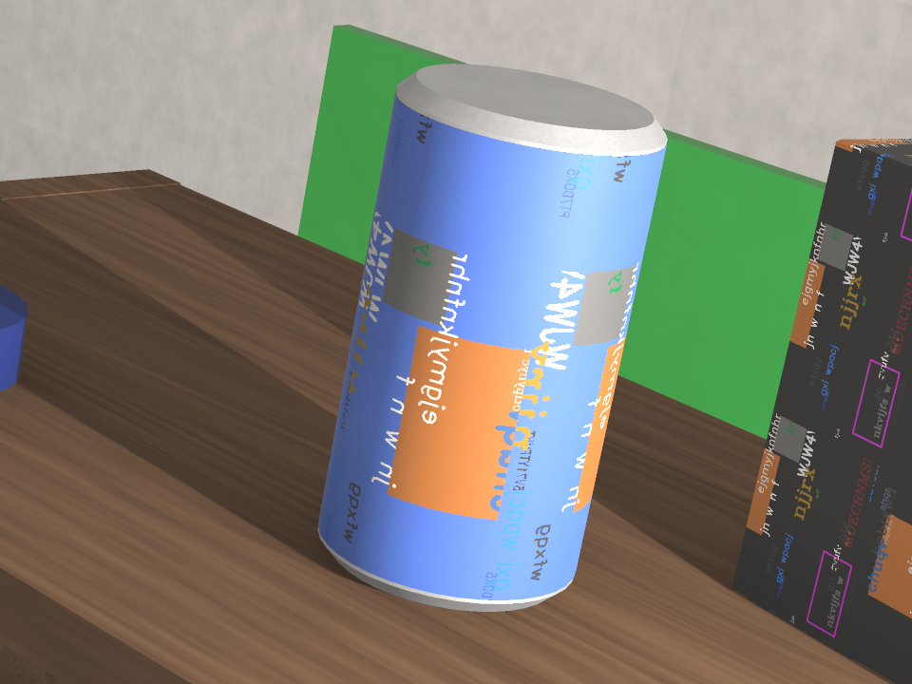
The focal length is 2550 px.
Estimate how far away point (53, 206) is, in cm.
88.8
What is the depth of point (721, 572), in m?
0.674
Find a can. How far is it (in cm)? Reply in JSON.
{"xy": [488, 334], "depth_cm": 59.2}
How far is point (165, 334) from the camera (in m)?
0.777
